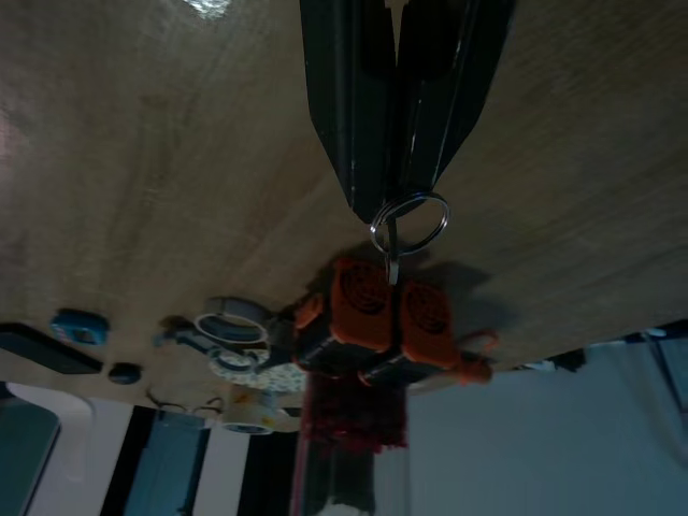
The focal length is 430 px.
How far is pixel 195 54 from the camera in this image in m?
0.220

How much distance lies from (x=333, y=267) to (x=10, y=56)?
0.260 meters

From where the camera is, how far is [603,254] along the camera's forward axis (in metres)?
0.355

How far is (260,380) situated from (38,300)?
28.4cm

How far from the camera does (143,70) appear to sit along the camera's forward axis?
0.755 feet

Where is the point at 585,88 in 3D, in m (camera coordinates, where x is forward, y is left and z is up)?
(0.226, -0.128, 0.095)

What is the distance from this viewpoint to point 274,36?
0.209 metres

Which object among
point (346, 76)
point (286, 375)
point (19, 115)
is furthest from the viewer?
point (286, 375)

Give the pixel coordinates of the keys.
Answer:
(407, 229)

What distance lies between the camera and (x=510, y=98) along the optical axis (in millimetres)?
233

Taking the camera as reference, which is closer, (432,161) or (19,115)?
(432,161)

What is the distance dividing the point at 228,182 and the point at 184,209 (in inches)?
2.06

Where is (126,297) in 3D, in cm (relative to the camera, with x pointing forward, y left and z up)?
(46.3, 23.9, -3.4)

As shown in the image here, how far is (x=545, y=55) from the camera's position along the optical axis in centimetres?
21.2

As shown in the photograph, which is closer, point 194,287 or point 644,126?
point 644,126

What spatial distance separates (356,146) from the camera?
7.6 centimetres

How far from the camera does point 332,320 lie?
0.335 meters
